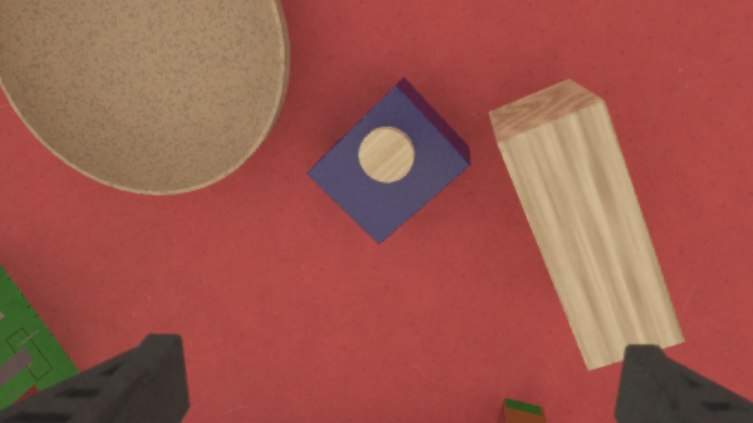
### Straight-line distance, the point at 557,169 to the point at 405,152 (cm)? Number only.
7.0

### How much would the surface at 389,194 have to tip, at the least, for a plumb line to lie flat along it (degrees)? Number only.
90

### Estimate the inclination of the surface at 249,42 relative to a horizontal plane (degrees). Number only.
0

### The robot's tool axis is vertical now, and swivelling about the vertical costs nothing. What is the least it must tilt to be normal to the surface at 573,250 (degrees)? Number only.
0

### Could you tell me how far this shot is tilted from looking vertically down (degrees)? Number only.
22

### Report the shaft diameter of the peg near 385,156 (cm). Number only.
2.5

